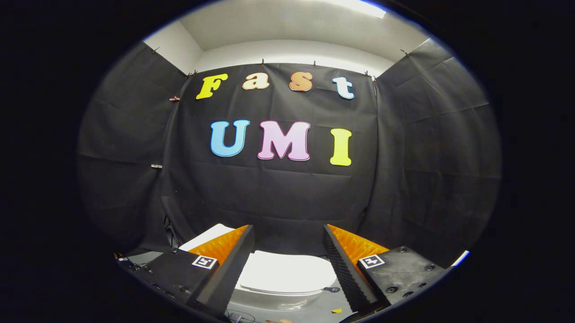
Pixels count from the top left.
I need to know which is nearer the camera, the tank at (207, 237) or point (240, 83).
the tank at (207, 237)
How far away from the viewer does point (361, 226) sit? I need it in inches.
42.7 inches
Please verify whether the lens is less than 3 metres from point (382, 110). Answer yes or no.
yes
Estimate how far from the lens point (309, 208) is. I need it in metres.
0.998 metres
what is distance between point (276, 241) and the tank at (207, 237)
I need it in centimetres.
59.5 centimetres
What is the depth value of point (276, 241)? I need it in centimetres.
98.2 centimetres
